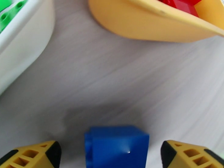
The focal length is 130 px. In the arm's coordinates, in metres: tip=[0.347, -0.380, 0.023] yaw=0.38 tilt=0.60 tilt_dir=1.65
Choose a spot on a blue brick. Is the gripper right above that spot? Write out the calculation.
Blue brick: at (116, 150)
Spot straight below the gripper: (109, 152)
Error right in the image ~ -0.001 m
Error up in the image ~ 0.010 m
Image right, in the arm's axes = (cos(yaw), sin(yaw)) = (cos(0.38), sin(0.38)) = (0.929, 0.371)
Image up, in the arm's axes = (-sin(yaw), cos(yaw)) = (-0.371, 0.929)
Move = error right * image right + error up * image up = -0.001 * (0.929, 0.371) + 0.010 * (-0.371, 0.929) = (-0.005, 0.009) m
New position = tip + move = (0.347, -0.380) + (-0.005, 0.009) = (0.342, -0.371) m
Length of the move = sqrt((-0.005)**2 + 0.009**2) = 0.010 m
Lined up (within 0.02 m)? 0.010 < 0.02, so yes
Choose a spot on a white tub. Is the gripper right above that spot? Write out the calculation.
White tub: at (18, 58)
Spot straight below the gripper: (109, 152)
Error right in the image ~ -0.062 m
Error up in the image ~ 0.065 m
Image right, in the arm's axes = (cos(yaw), sin(yaw)) = (cos(0.38), sin(0.38)) = (0.929, 0.371)
Image up, in the arm's axes = (-sin(yaw), cos(yaw)) = (-0.371, 0.929)
Move = error right * image right + error up * image up = -0.062 * (0.929, 0.371) + 0.065 * (-0.371, 0.929) = (-0.082, 0.037) m
New position = tip + move = (0.347, -0.380) + (-0.082, 0.037) = (0.265, -0.343) m
Length of the move = sqrt((-0.082)**2 + 0.037**2) = 0.090 m
Lined up (within 0.02 m)? 0.090 >= 0.02, so no
